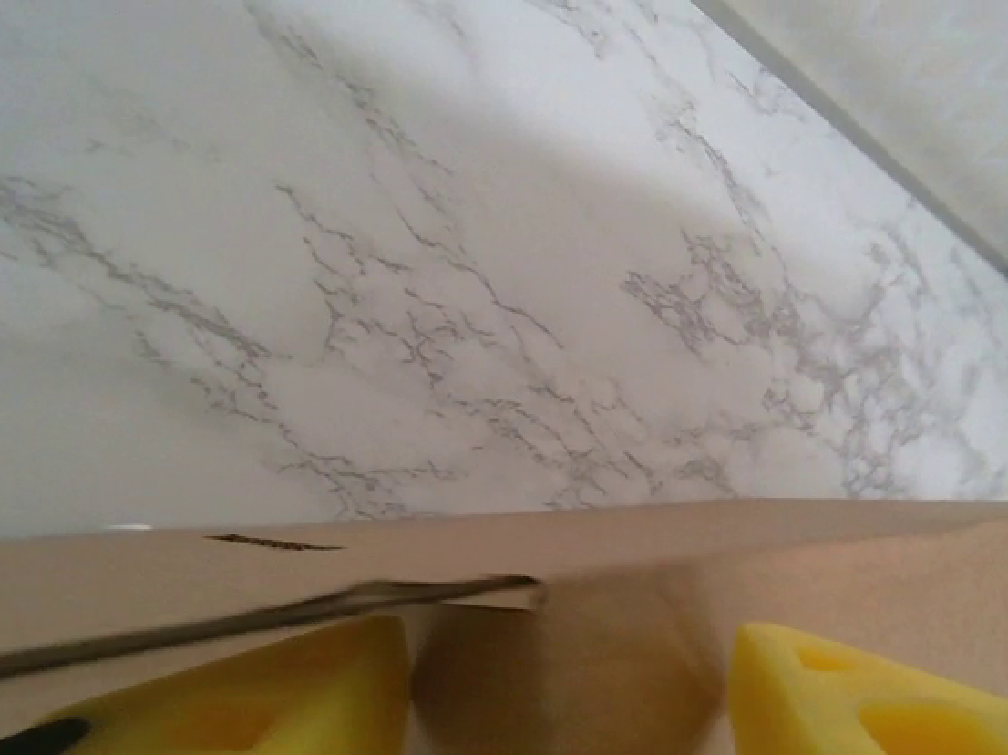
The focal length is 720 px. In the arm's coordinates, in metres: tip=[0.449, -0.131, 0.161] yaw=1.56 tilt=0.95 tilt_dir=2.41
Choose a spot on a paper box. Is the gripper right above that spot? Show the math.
Paper box: at (806, 566)
Spot straight below the gripper: (571, 657)
Gap right in the image ≈ 0.037 m
Gap up in the image ≈ 0.011 m
Image right, in the arm's axes = (cos(yaw), sin(yaw)) = (cos(1.56), sin(1.56)) = (0.011, 1.000)
Image up, in the arm's axes = (-sin(yaw), cos(yaw)) = (-1.000, 0.011)
Move = gap right × image right + gap up × image up = 0.037 × (0.011, 1.000) + 0.011 × (-1.000, 0.011) = (-0.011, 0.037) m
Target = tip + move = (0.449, -0.131) + (-0.011, 0.037) = (0.438, -0.094) m
Length of the move = √((-0.011)² + 0.037²) = 0.039 m
Lined up (within 0.02 m)? 0.039 ≥ 0.02, so no
